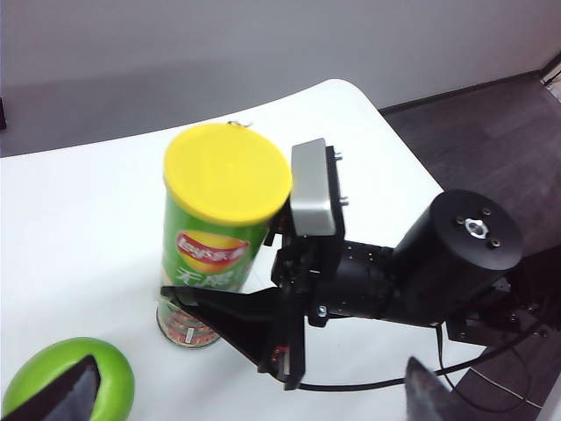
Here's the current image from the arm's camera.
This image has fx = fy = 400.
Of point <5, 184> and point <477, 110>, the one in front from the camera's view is point <5, 184>.
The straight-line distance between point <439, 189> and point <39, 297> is 0.563 m.
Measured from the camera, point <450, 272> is 0.233 m away.
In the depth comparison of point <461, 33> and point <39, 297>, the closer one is point <39, 297>.
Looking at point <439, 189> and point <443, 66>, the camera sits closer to point <439, 189>.
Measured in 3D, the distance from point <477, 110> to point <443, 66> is 0.596 m.
